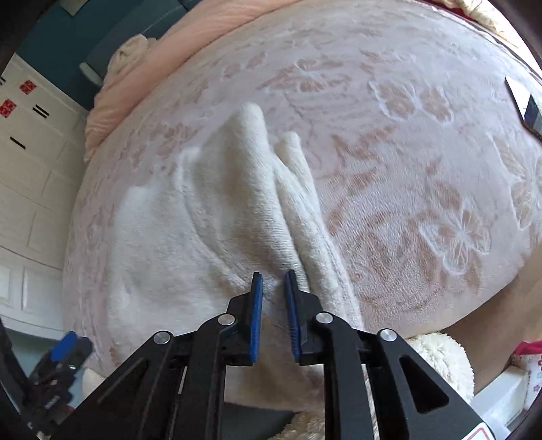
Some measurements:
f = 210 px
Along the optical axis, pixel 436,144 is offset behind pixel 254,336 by seventy-eight millimetres.
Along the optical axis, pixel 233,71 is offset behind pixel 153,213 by one hundred ninety-seven millimetres.
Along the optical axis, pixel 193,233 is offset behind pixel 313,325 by seventy-seven millimetres.
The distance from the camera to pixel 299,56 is three hundred three millimetres.
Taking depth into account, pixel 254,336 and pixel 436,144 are two hundred twenty-seven millimetres apart.
